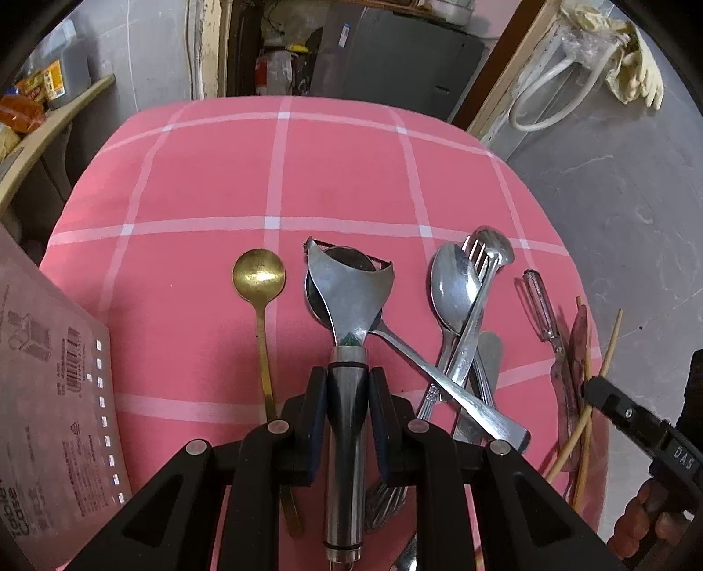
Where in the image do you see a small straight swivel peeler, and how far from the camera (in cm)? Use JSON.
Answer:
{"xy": [542, 312], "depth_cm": 15.7}

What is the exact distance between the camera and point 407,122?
20.4 cm

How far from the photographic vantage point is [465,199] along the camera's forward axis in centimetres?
18.9

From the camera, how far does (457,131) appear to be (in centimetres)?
22.7

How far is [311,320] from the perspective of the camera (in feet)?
0.442

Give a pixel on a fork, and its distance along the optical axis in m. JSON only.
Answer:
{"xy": [480, 268], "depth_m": 0.156}

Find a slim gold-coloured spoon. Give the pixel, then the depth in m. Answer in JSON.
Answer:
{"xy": [259, 286], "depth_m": 0.129}

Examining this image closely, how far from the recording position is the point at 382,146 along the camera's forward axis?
18.5 cm

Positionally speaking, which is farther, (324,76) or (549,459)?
(324,76)

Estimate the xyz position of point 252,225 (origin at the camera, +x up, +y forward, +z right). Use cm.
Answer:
(4.7, 14.6, -5.5)

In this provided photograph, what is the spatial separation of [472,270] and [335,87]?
3.247ft

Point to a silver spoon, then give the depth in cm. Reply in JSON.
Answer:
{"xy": [422, 364], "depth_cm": 13.3}

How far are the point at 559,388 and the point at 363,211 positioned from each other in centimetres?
18.1

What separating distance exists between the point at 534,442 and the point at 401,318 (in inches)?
4.74

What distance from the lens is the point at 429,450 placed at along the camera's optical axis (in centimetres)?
6.6

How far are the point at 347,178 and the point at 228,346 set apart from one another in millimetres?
130

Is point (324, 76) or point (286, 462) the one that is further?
point (324, 76)

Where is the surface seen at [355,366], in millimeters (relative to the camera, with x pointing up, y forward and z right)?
(-25, 110, 3)

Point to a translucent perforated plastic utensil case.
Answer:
(48,395)

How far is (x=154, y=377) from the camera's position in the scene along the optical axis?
10.5cm

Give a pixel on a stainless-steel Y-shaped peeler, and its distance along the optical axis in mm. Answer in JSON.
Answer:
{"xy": [346, 308], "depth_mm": 125}

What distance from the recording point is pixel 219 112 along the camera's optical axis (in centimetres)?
16.6
